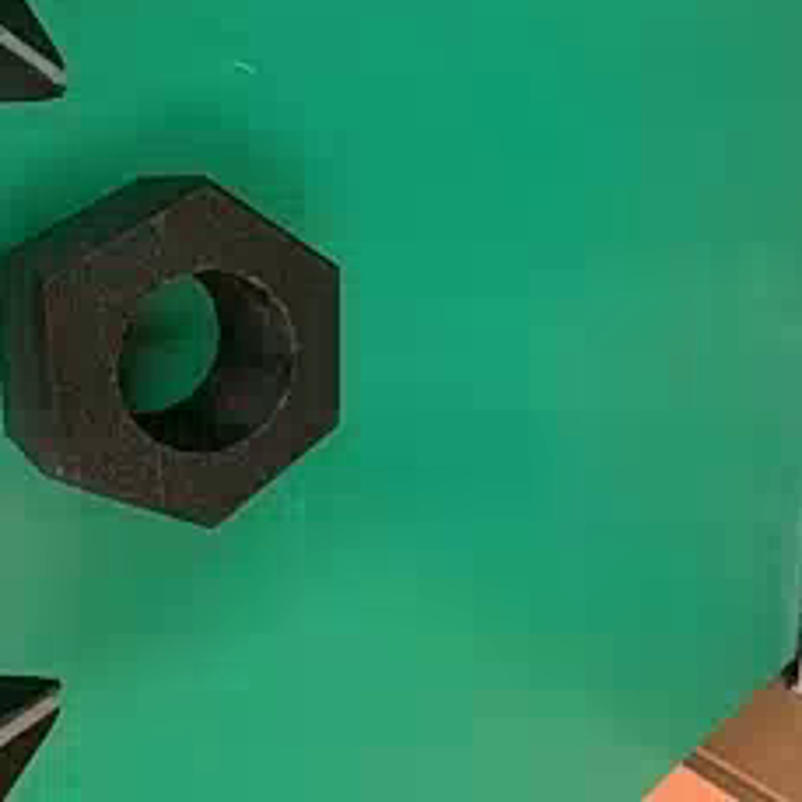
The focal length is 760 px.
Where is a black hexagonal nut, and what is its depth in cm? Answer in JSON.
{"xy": [64, 372], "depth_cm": 18.2}
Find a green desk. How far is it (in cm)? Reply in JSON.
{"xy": [530, 397], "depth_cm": 37.0}
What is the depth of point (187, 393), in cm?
25.3
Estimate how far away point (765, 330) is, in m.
0.51
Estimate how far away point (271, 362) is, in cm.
23.2
